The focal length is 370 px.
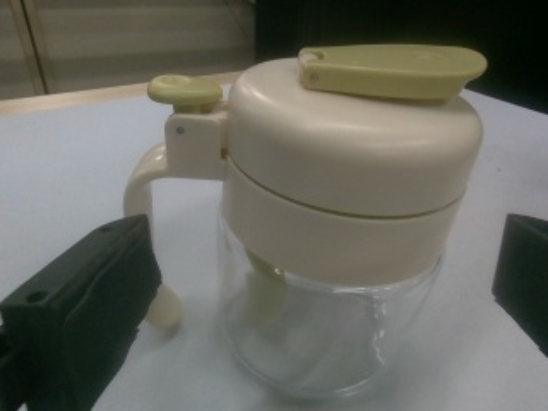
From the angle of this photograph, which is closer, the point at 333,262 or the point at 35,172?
the point at 333,262

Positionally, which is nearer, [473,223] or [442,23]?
[473,223]

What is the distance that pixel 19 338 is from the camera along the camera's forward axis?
0.059m

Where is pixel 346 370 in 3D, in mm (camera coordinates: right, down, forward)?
(31, 71, 159)

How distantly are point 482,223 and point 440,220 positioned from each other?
200mm

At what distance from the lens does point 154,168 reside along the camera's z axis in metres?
0.121

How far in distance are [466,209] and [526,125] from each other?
259 millimetres

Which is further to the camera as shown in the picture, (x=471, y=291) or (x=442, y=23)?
(x=442, y=23)

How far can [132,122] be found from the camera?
0.352 metres

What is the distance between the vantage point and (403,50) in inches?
4.61

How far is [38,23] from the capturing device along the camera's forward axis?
1221 millimetres

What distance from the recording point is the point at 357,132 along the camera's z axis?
0.299 feet

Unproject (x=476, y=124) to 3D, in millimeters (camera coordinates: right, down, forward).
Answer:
(58, -23, 105)

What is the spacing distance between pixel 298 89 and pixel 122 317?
0.074m

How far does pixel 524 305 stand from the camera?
7.7cm

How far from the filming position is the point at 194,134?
0.112 m

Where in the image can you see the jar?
(326, 326)

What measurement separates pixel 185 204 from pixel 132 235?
0.177 meters
